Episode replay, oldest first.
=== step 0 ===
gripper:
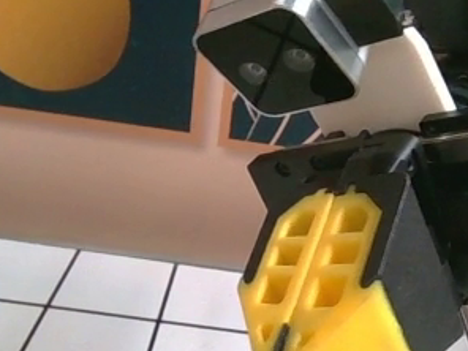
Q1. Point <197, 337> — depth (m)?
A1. 0.560 meters.

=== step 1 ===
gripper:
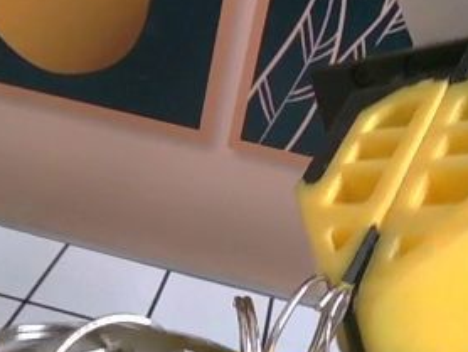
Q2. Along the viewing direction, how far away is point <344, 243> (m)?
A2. 0.123 meters.

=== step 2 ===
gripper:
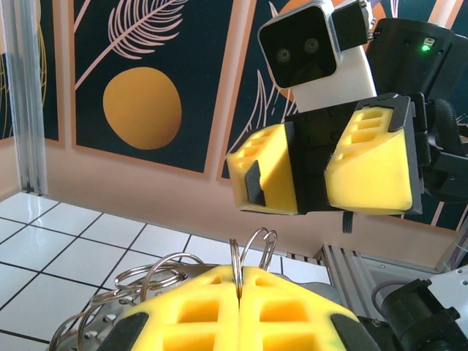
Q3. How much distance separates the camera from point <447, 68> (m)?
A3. 0.215 meters.

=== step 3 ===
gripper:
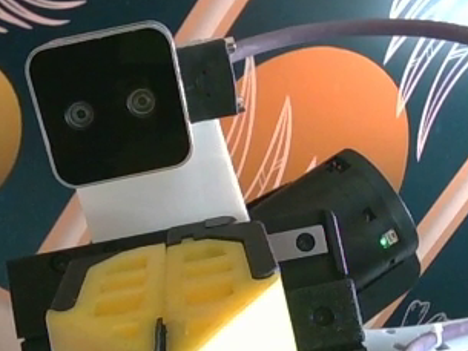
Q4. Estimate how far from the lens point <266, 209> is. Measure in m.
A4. 0.263 meters.

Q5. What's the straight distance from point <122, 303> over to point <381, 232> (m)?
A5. 0.155 meters.

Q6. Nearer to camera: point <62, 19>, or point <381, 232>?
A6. Point <381, 232>.

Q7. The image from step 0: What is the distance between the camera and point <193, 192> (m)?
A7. 0.714 meters.

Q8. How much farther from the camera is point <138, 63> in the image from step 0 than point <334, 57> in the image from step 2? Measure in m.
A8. 0.494 meters.

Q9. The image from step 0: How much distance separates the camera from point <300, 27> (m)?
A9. 0.173 meters.

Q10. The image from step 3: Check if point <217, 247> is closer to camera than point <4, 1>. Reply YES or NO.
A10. YES.

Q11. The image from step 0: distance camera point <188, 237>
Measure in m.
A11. 0.739 meters.

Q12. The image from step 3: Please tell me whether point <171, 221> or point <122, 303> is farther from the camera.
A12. Point <171, 221>.

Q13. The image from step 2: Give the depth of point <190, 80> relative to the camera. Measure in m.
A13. 0.596 meters.

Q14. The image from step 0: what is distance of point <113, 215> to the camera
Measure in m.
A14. 0.733 meters.

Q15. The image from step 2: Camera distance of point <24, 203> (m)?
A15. 0.612 meters.

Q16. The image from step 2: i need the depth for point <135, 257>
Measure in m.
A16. 0.531 meters.

